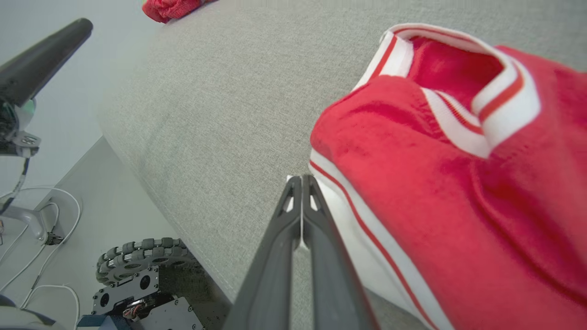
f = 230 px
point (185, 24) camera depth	39 cm
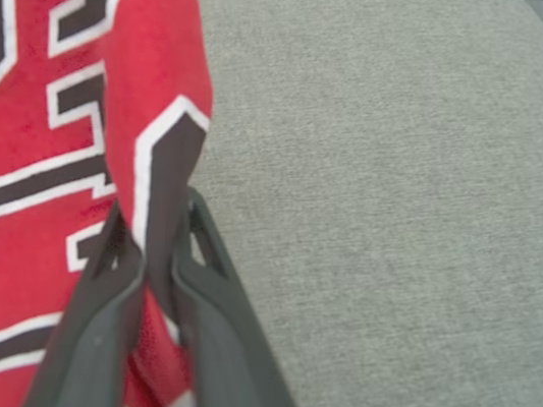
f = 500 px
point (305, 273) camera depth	19 cm
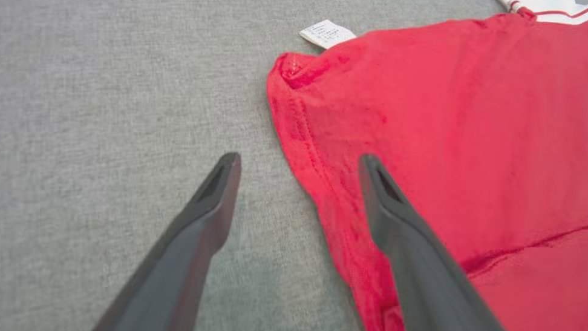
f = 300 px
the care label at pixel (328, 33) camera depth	19 cm
